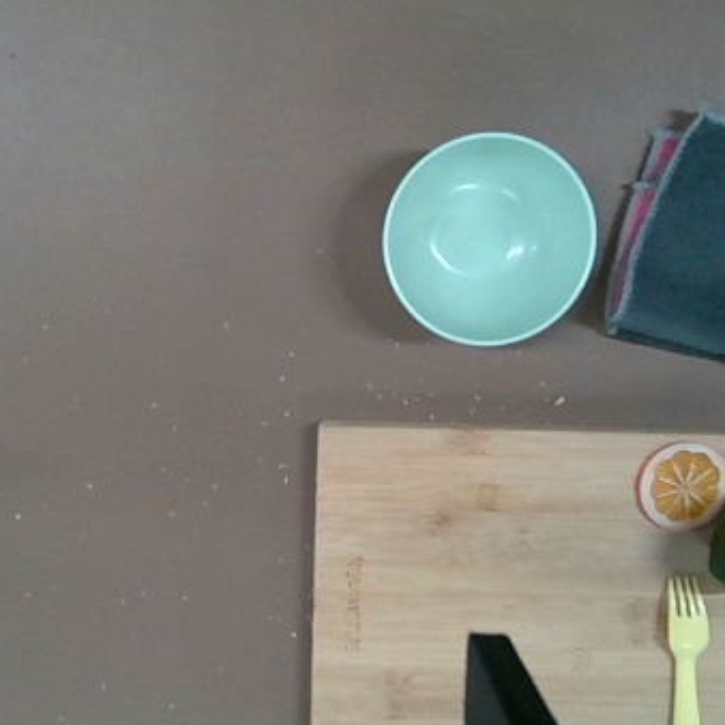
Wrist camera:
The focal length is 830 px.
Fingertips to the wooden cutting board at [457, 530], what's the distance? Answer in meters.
approximately 0.392 m
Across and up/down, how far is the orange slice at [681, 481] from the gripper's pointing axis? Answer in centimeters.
right by 26.4 cm and down by 6.4 cm
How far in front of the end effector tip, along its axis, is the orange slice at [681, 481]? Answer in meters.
approximately 0.350 m
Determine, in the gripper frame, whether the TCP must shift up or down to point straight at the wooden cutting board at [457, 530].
down
